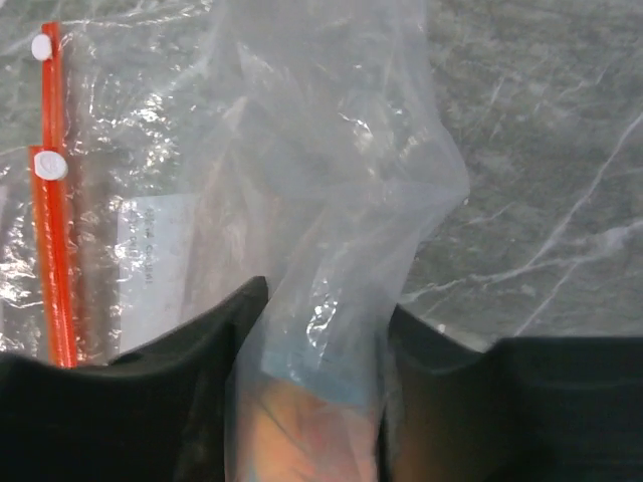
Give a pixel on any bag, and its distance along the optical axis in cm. <322, 201>, 23.8 centimeters
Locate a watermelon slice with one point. I can't find the watermelon slice in this picture.
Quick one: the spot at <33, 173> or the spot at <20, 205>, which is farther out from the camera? The spot at <20, 205>
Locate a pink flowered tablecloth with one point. I don't see the pink flowered tablecloth anywhere in the frame.
